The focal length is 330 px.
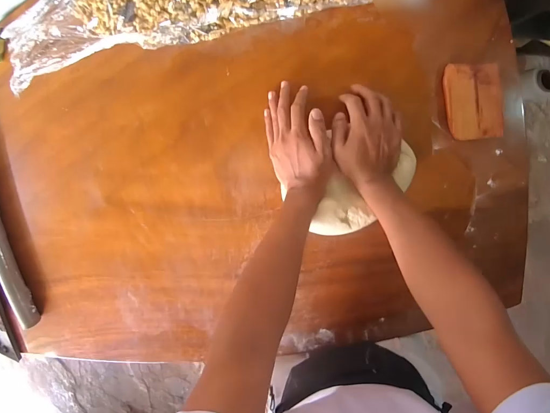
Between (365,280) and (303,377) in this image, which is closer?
(303,377)

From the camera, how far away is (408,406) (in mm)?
288

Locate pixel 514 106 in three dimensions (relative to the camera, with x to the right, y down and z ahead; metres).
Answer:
(0.432, -0.190, 0.469)

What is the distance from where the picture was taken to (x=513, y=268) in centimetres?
53.3

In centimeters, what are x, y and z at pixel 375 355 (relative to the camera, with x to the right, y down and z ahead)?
(16.5, 25.2, 49.8)

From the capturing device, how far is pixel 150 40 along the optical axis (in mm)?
485

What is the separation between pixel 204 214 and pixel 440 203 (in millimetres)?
412

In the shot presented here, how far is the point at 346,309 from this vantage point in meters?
0.590

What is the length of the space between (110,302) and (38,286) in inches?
9.10

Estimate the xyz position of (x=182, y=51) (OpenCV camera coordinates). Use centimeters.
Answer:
(-16.4, -26.0, 50.3)

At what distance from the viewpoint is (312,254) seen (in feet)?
1.892

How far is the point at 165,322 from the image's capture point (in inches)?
25.21

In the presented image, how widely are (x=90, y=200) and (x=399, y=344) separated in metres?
0.683

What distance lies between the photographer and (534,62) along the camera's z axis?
1.043 m

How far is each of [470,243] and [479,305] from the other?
29.1 cm

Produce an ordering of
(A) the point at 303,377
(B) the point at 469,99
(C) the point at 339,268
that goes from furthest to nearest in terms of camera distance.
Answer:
(C) the point at 339,268, (A) the point at 303,377, (B) the point at 469,99

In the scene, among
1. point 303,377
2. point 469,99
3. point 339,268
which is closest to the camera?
point 469,99

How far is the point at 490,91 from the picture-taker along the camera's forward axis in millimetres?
454

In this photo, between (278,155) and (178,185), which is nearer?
(278,155)

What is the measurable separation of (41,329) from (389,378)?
0.877 m

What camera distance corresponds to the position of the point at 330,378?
48.5 cm

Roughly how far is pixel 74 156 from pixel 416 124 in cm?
65.0
